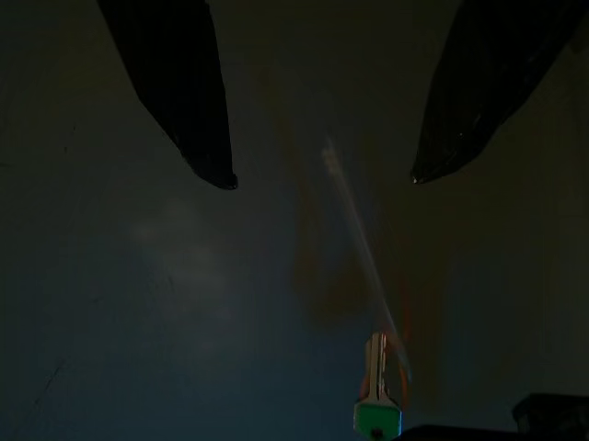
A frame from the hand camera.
1. At what distance from the camera does pixel (438, 156) appear (centimetres)? Reply in plain English.
Approximately 9.8 centimeters.
2. At what distance from the camera does pixel (181, 382) appear (centimetres)? Reply in plain English.
Approximately 22.5 centimeters.
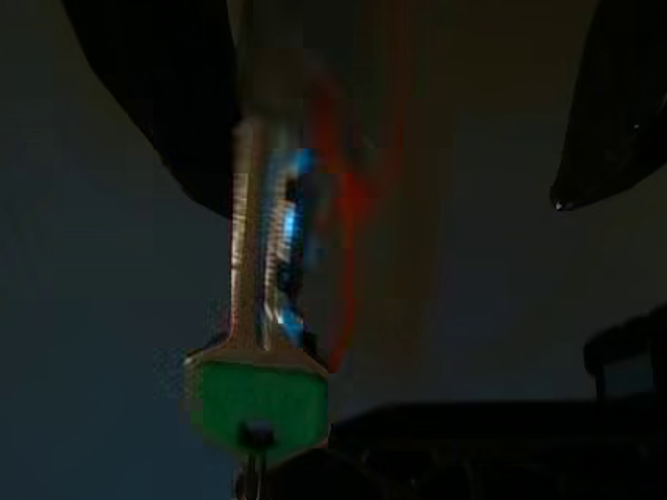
3. At what distance from the camera does pixel (631, 74) appear (centimetres)? Reply in plain English.
Approximately 8.4 centimeters.
4. At what distance from the camera does pixel (538, 466) appear (centimetres)? Reply in plain English.
Approximately 9.6 centimeters.
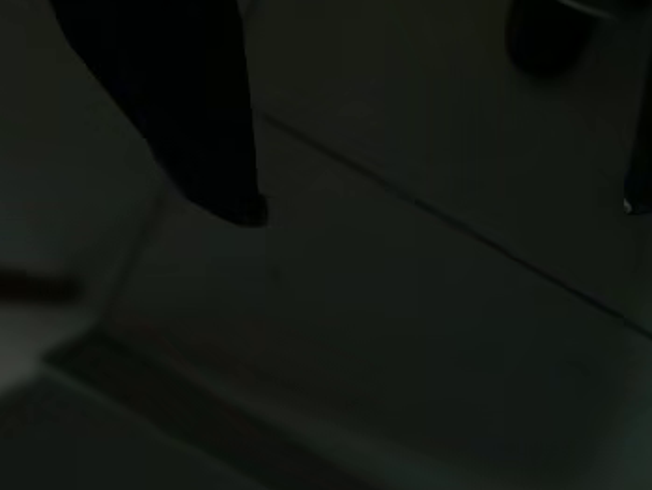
5. At what distance from the camera does pixel (479, 249) appear (centimetres)? Reply in plain English.
Approximately 67.1 centimeters.
6. At what distance from the camera does pixel (501, 57) appear (centimetres)? Reply in plain English.
Approximately 64.0 centimeters.
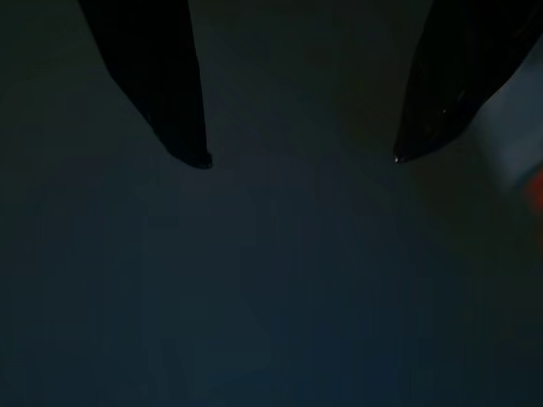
7. At what distance from the camera does pixel (207, 306) appear (centimetres)? Reply in plain English.
Approximately 22.7 centimeters.
8. At what distance from the camera does pixel (212, 255) appear (centimetres)? Reply in plain English.
Approximately 24.0 centimeters.
